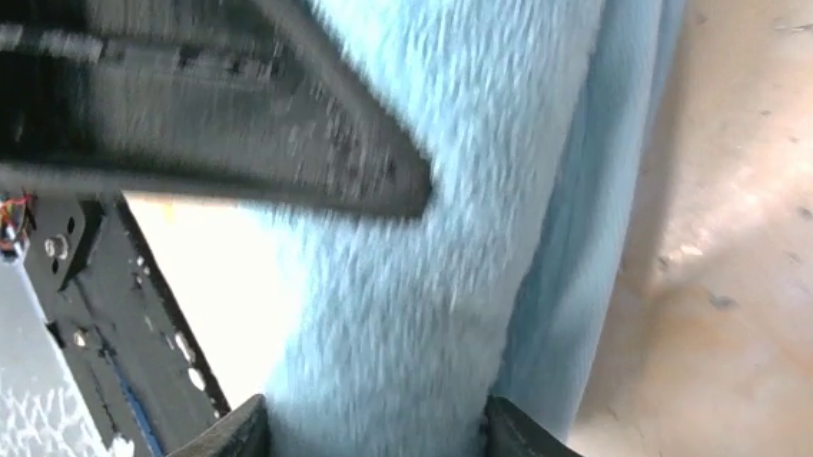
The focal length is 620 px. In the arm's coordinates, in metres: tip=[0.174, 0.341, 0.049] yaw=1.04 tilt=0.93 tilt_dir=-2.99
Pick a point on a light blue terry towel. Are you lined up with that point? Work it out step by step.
Light blue terry towel: at (442, 311)
Going straight down, the gripper lands at: (383, 407)
Gap right in the image ≈ 0.029 m
Gap up in the image ≈ 0.030 m
Image right, in the arm's axes = (cos(yaw), sin(yaw)) = (cos(1.04), sin(1.04)) = (0.506, 0.862)
Image up, in the arm's axes = (-sin(yaw), cos(yaw)) = (-0.862, 0.506)
Move = gap right × image right + gap up × image up = 0.029 × (0.506, 0.862) + 0.030 × (-0.862, 0.506) = (-0.011, 0.040) m
Target = tip + move = (0.174, 0.341) + (-0.011, 0.040) = (0.163, 0.381) m
Distance to move = √((-0.011)² + 0.040²) = 0.041 m
Lined up (within 0.02 m)? 0.041 ≥ 0.02, so no
